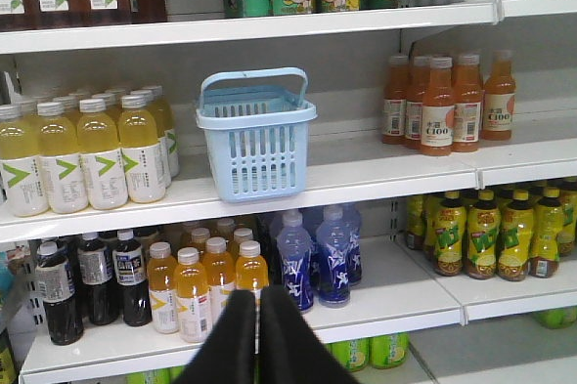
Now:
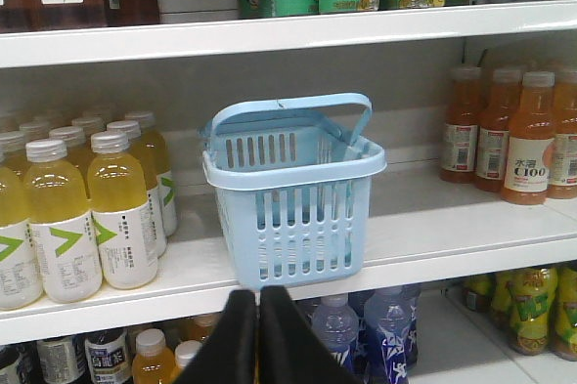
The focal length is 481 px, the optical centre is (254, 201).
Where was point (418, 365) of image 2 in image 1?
[361, 283]
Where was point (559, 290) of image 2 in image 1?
[468, 224]
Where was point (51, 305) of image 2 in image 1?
[94, 211]
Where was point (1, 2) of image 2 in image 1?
[67, 8]
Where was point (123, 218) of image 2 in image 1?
[142, 152]
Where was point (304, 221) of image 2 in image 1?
[262, 153]
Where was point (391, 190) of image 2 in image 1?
[342, 149]
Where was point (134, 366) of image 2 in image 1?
[148, 268]
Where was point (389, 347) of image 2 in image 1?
[333, 259]
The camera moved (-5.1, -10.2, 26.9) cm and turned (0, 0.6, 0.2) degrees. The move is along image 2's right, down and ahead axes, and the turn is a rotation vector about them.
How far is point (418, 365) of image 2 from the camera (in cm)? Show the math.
Same point in image 1: (361, 283)
Lens distortion: small
Corrected for the turn = (361, 283) rotated by (0, -0.6, -0.2) degrees = (356, 282)
Disparity in y = 282 - 365 = -83 px
Pixels from centre = 282 - 201 = 81 px
Depth = (focal length · move down - pixels from centre · move ahead) / disparity = (481 · (-10.2) - 81 · 26.9) / (-83) = (-4906.2 - 2178.9) / (-83) = -7085.1 / (-83) = 85.4 cm
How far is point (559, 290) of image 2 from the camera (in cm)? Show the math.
Same point in image 1: (468, 224)
Lens distortion: small
Corrected for the turn = (468, 224) rotated by (0, -0.6, -0.2) degrees = (462, 223)
Disparity in x = 462 - 559 = -97 px
Pixels from centre = 462 - 254 = 208 px
Depth = (focal length · move right - pixels from centre · move ahead) / disparity = (481 · (-5.1) - 208 · 26.9) / (-97) = (-2453.1 - 5595.2) / (-97) = -8048.3 / (-97) = 83.0 cm
